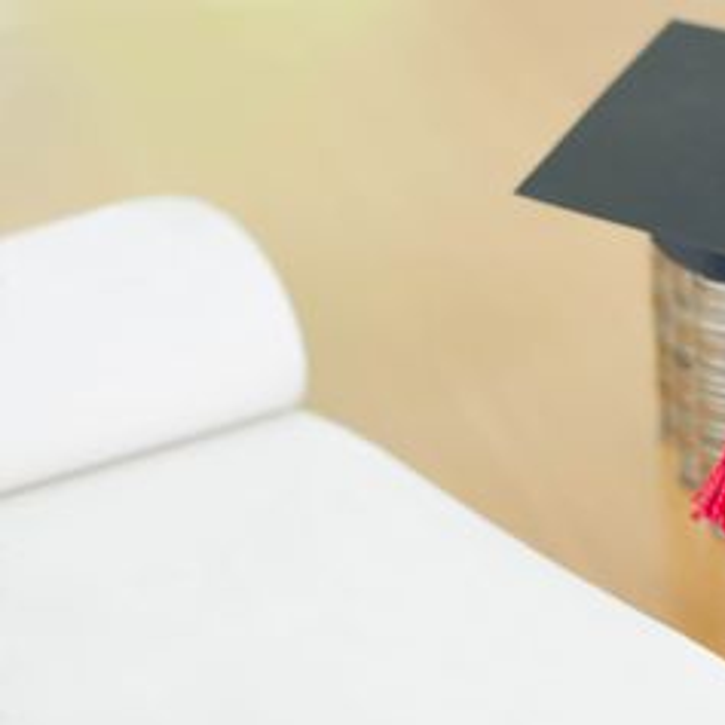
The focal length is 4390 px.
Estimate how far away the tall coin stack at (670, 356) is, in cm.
86.9
